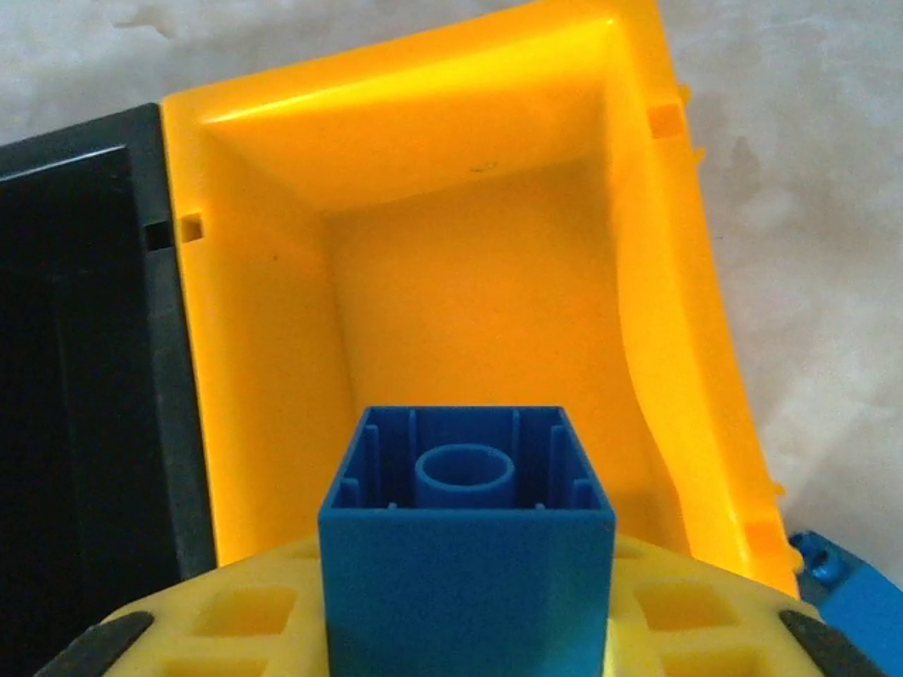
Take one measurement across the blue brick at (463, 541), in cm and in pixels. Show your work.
Physical span ~ 3.1 cm
Endpoints: (319, 541), (614, 541)
Span in pixels = 614 - 319 = 295 px
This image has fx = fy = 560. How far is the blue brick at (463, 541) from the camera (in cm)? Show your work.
Depth = focal length * physical span / span in pixels = 560 * 3.1 / 295 = 5.9 cm
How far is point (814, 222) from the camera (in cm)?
18.5
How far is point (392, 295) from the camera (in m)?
0.204
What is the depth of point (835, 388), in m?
0.181
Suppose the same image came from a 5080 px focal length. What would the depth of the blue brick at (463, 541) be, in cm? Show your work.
Depth = focal length * physical span / span in pixels = 5080 * 3.1 / 295 = 53.4 cm
